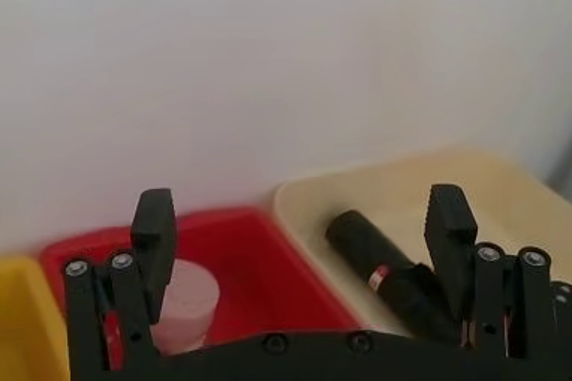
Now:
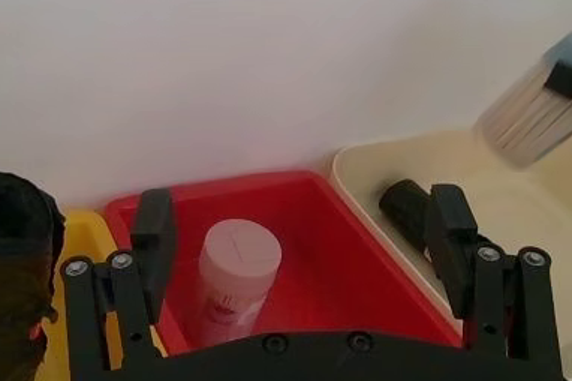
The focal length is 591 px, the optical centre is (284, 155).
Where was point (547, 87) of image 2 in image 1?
moved
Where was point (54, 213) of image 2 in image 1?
out of view
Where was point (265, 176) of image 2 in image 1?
[207, 213]
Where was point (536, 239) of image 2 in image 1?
hidden
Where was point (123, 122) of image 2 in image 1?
[56, 168]
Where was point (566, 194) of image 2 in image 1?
[508, 218]
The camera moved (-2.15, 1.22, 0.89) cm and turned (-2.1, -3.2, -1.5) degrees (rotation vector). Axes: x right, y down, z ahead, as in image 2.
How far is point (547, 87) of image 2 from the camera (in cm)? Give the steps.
Same point in image 1: it moved, so can't triangulate
Estimated depth ≈ 35.2 cm
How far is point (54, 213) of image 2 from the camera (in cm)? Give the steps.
Same point in image 1: out of view, so can't triangulate
Estimated depth ≈ 25.0 cm
